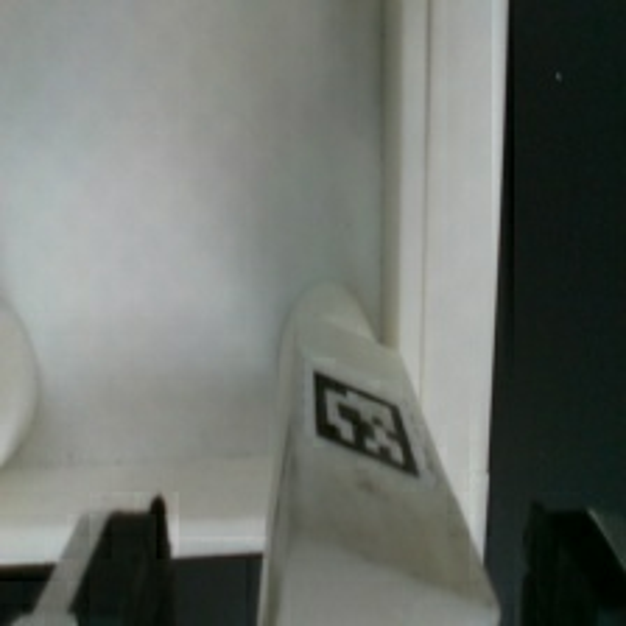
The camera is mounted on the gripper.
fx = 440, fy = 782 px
the surface at <213, 496> to the surface at <88, 333> straight line: 5.2 cm.
range the surface at <149, 272> to the surface at <191, 104>: 3.3 cm.
the surface at <149, 272> distance to camera: 14.3 cm.
the surface at <599, 370> distance from viewpoint: 15.9 cm.
the surface at <213, 496> camera distance: 13.7 cm.
estimated depth of the surface at <496, 197>: 11.8 cm.
